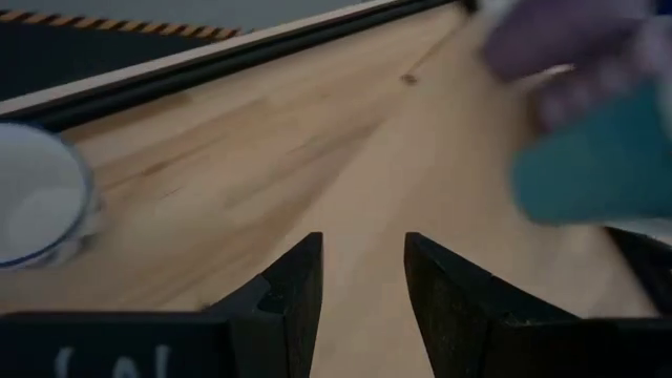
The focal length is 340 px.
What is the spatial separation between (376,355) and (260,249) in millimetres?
173

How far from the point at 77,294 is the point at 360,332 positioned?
23.5 cm

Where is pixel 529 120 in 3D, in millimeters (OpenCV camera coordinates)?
(188, -71, 332)

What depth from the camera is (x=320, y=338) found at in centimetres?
19.8

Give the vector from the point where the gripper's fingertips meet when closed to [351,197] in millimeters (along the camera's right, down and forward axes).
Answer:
(-1, -15, 123)

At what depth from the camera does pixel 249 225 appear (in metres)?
0.344

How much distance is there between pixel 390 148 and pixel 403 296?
0.107 m

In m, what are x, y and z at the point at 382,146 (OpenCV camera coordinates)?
(0.033, -0.034, 0.256)

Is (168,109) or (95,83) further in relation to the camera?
(168,109)

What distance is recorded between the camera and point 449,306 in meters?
0.075

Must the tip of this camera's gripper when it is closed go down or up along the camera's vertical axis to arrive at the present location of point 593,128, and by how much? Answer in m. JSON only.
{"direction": "up", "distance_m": 0.064}

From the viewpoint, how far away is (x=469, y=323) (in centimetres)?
6.6

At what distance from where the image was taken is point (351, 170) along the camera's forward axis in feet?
0.784

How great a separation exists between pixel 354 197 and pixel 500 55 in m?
0.199

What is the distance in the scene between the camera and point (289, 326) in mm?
60

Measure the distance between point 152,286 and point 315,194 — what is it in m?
0.180

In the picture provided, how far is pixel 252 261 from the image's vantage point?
1.102ft

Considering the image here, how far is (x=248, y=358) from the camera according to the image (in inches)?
1.59

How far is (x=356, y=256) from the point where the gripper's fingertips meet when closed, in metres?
0.115

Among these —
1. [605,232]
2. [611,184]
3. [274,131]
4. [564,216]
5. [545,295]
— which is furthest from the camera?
[605,232]

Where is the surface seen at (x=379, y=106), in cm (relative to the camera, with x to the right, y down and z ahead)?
(5.5, -11.4, 45.2)

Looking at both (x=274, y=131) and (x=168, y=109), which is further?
(x=274, y=131)

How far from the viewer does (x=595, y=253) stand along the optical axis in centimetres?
54.8

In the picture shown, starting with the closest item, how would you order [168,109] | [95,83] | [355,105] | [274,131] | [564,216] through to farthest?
[564,216], [95,83], [168,109], [274,131], [355,105]

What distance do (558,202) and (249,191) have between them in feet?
0.918

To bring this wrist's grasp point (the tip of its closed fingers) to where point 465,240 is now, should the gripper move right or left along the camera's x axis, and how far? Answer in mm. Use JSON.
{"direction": "right", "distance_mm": 88}

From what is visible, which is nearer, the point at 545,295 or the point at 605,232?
the point at 545,295
